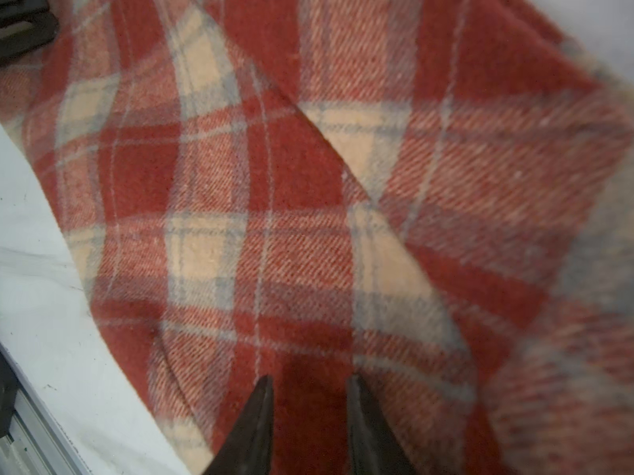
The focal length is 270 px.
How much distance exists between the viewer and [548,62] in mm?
77

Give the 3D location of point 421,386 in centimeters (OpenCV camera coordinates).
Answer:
(3.5, 4.8, 9.2)

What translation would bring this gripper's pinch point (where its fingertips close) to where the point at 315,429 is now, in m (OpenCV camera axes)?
(0.001, 0.018, 0.007)

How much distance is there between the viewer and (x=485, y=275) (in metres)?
0.086

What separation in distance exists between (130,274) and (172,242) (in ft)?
0.118

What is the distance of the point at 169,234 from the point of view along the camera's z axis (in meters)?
0.130

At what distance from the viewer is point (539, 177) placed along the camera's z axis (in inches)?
3.12

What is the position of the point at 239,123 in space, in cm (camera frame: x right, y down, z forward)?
(-3.5, -4.8, 11.8)

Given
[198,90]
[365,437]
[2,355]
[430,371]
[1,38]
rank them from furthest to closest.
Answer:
[2,355], [1,38], [198,90], [430,371], [365,437]

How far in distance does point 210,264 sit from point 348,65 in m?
0.096

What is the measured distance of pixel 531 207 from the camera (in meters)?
0.080

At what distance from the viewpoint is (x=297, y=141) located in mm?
108

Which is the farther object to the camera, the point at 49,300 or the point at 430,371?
the point at 49,300

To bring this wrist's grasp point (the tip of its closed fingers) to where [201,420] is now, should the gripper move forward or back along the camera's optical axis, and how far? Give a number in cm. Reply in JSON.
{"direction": "forward", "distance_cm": 2.6}

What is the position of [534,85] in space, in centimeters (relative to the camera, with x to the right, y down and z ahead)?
(6.2, -4.1, 7.8)

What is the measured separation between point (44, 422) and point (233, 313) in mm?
268

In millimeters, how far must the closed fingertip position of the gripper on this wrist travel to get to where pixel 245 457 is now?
38

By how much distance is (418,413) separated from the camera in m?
0.091

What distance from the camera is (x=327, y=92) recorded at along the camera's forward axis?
0.329ft

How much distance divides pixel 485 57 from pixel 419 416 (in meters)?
0.108

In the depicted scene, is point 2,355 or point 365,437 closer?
point 365,437

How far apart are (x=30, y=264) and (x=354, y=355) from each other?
31.1cm

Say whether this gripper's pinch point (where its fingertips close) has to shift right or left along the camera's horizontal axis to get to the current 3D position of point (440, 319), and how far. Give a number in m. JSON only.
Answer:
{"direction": "right", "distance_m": 0.044}

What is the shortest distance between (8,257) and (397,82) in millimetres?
379

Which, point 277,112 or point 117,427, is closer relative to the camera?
point 277,112

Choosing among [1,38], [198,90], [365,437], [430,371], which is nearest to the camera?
[365,437]

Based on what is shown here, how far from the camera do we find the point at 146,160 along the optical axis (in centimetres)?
13.8
